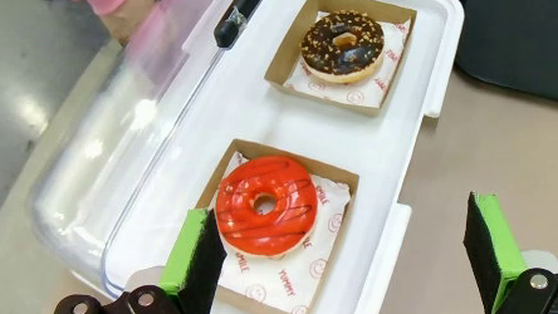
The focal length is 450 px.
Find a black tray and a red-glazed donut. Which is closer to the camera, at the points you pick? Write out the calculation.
Black tray: at (553, 25), depth ≈ 51.9 cm
Red-glazed donut: at (274, 178), depth ≈ 39.9 cm
Comparison: 39.9 < 51.9
Answer: red-glazed donut
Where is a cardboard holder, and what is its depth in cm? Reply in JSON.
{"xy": [322, 0], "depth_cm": 54.3}
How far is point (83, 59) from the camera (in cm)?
174.5
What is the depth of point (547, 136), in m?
0.438
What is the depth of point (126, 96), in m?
0.307
